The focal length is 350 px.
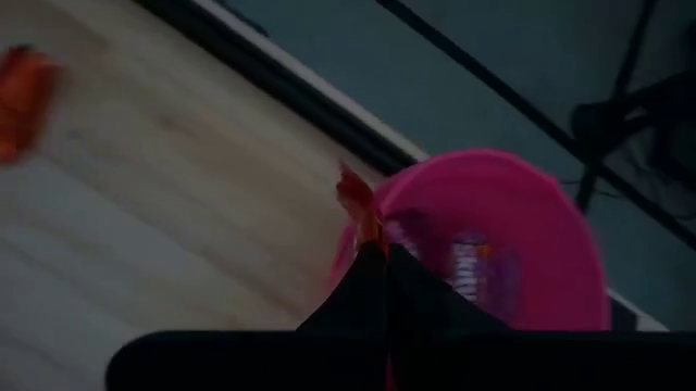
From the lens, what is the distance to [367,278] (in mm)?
79

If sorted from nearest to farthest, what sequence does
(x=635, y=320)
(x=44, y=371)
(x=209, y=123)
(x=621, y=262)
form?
1. (x=44, y=371)
2. (x=209, y=123)
3. (x=635, y=320)
4. (x=621, y=262)

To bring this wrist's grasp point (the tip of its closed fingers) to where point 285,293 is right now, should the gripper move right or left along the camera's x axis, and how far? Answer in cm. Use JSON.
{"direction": "left", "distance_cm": 5.8}

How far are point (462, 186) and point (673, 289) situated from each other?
197.6 centimetres

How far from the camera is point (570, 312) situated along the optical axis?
200 mm

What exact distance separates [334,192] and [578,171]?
1624mm

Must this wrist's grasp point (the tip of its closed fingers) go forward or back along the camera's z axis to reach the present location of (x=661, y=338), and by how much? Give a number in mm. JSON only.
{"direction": "back", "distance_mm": 75}

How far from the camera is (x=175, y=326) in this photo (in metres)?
0.230

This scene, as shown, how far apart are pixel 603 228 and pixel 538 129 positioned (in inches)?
20.17

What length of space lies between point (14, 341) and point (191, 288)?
0.097m

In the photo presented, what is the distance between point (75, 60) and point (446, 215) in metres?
0.287

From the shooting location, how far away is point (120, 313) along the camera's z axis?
223 mm

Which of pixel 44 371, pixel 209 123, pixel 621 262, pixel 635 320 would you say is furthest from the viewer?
pixel 621 262

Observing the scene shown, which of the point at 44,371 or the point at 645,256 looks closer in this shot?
the point at 44,371

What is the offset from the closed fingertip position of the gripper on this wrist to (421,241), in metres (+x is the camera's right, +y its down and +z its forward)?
(0.044, 0.015, 0.161)

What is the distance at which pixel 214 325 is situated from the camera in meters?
0.237

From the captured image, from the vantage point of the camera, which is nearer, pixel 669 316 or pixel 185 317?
pixel 185 317

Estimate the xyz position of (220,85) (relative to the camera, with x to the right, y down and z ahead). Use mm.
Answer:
(-102, -88, 274)

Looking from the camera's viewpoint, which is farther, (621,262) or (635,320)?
(621,262)

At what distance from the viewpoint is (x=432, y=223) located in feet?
0.886

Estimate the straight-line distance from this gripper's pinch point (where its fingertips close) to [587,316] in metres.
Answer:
0.155

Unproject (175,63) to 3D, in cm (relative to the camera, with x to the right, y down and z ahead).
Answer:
(-13.4, -10.3, 26.8)

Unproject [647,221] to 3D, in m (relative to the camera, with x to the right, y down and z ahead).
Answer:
(1.371, 0.107, 1.614)

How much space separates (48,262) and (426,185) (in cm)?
24.1

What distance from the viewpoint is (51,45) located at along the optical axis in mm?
245

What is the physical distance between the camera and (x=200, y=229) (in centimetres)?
24.8

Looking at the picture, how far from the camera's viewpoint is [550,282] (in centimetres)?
21.3
